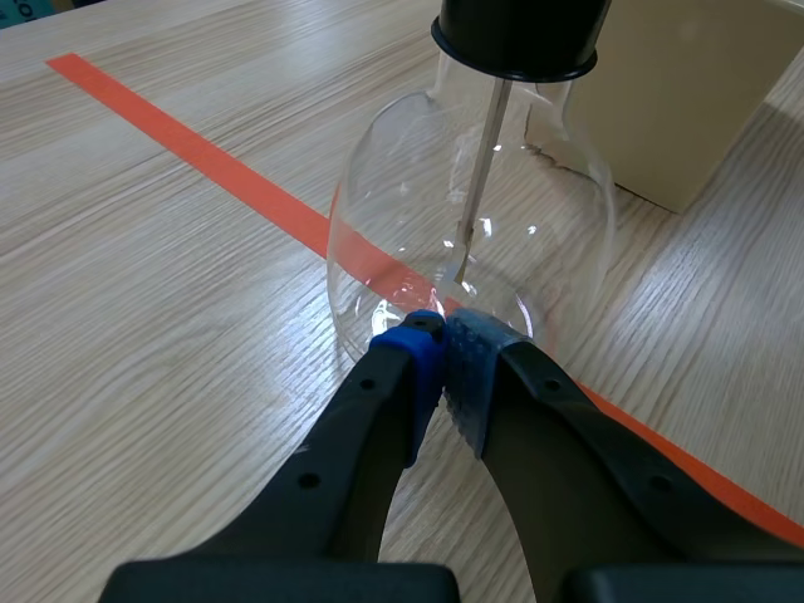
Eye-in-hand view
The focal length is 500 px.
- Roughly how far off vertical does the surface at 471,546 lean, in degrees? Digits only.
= 90
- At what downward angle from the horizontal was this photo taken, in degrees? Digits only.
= 51
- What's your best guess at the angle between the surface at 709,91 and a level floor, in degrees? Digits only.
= 90
